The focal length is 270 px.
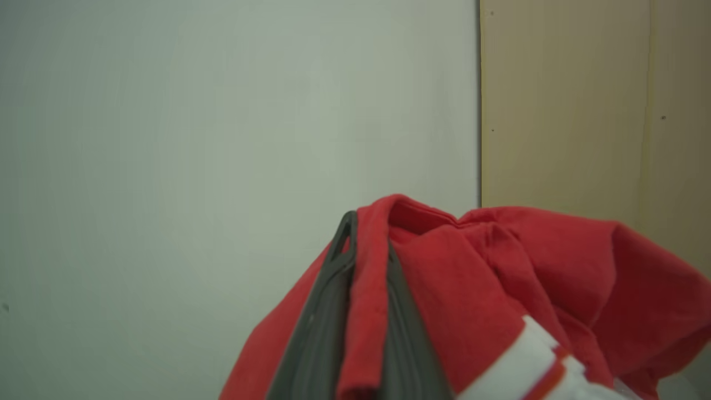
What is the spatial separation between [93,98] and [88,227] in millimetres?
156

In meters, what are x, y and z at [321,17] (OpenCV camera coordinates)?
(-0.058, -0.327, 0.500)

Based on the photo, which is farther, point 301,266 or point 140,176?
point 301,266

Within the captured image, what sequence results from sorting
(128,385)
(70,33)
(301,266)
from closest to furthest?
(70,33) → (128,385) → (301,266)

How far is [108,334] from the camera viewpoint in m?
0.321

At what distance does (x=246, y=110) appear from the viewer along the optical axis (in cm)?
44.1

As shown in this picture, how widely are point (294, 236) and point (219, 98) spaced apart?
0.909 feet

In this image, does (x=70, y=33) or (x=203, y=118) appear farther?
(x=203, y=118)

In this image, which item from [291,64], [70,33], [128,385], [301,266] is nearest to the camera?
[70,33]

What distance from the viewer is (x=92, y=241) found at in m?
0.312

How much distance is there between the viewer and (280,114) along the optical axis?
0.476m

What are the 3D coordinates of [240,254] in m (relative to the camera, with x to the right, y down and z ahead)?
(-0.187, 0.104, 0.453)

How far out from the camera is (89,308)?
0.308 meters

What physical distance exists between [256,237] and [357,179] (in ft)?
0.766

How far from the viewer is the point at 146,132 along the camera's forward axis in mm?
356

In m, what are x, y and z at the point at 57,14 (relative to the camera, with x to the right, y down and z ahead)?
(-0.338, -0.204, 0.284)

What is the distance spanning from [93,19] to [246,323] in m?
0.479

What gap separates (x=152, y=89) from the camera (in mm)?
357

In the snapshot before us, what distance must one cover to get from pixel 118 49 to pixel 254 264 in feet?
1.185

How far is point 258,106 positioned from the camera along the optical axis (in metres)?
0.452

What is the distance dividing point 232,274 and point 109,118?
27.7 cm

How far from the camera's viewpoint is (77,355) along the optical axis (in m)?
0.297

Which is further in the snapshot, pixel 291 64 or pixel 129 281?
pixel 291 64
